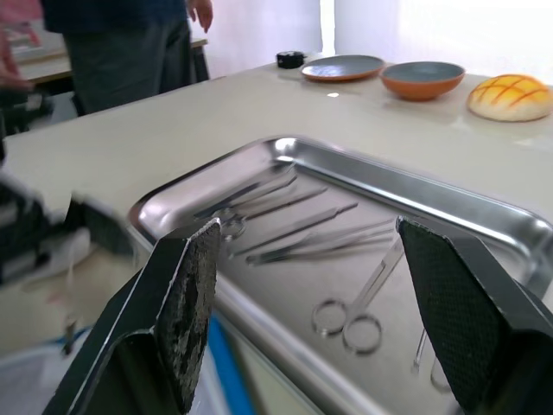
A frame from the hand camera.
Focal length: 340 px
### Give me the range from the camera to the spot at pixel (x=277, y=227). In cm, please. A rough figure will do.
Approx. 30 centimetres

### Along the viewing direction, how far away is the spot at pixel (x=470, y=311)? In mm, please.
Approx. 66 millimetres

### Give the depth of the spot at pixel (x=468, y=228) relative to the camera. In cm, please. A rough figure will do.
Approx. 27 centimetres

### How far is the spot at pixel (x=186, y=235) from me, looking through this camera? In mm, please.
Approx. 79 millimetres

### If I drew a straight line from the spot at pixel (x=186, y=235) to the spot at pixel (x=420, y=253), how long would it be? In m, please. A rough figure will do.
Approx. 0.06 metres

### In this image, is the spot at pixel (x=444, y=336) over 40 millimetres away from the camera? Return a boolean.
True

